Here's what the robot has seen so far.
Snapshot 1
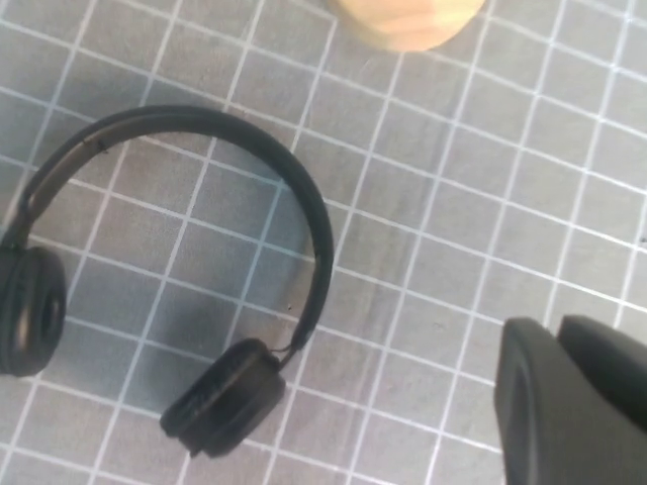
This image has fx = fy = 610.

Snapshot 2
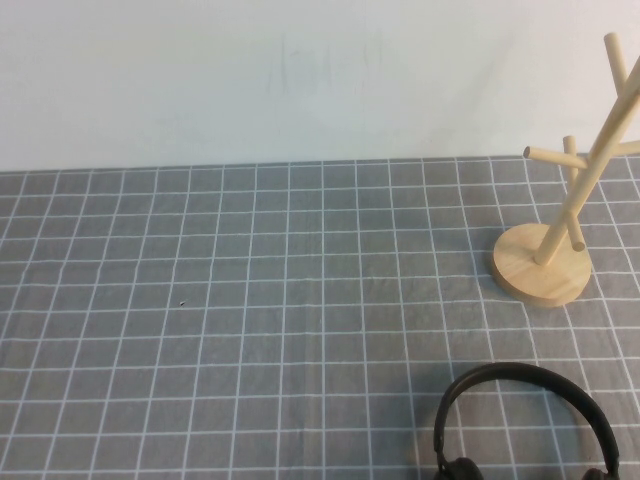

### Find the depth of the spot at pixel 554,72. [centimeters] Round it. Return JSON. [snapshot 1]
{"answer_cm": 43}

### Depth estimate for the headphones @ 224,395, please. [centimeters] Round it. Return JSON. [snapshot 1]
{"answer_cm": 32}

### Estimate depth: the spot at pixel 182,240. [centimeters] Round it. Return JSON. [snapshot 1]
{"answer_cm": 38}

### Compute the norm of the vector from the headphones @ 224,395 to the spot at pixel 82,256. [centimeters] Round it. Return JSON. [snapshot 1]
{"answer_cm": 13}

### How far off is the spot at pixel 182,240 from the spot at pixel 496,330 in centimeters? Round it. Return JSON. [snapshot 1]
{"answer_cm": 21}

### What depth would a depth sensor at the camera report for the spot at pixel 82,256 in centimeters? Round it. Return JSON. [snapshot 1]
{"answer_cm": 37}

